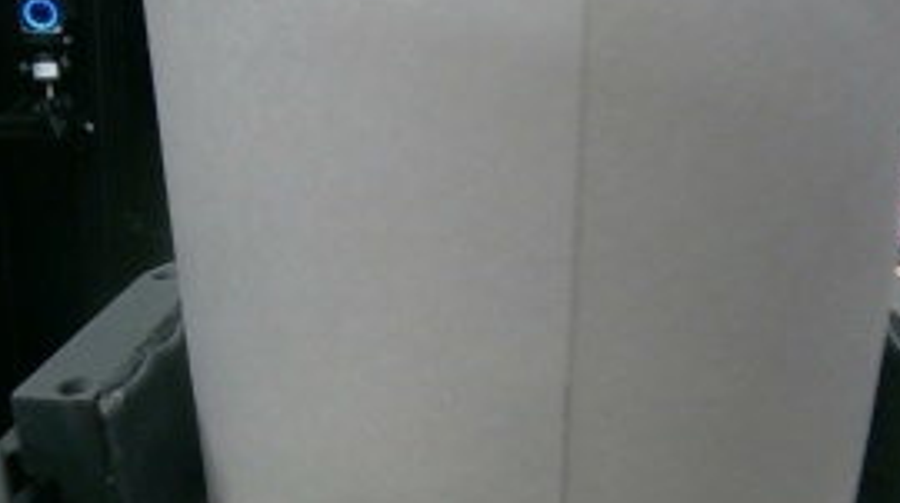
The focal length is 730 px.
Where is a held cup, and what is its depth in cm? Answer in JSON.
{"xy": [548, 288], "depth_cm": 4.8}
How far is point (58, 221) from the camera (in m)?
1.455
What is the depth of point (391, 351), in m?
0.051
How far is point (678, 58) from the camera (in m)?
0.043
